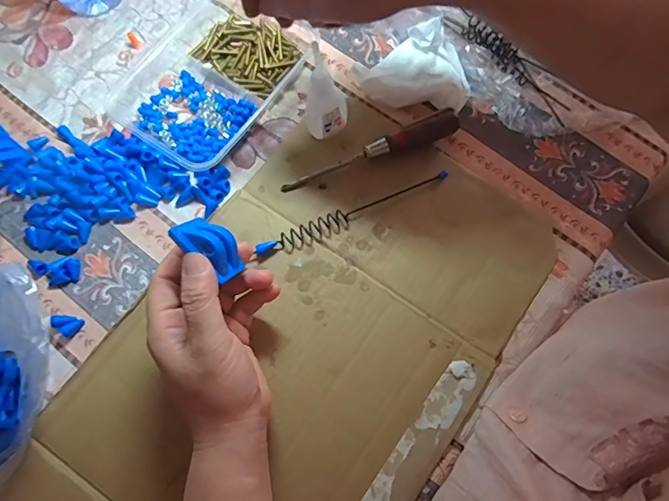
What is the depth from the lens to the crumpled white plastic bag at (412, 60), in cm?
36.8
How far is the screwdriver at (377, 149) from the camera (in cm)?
35.9
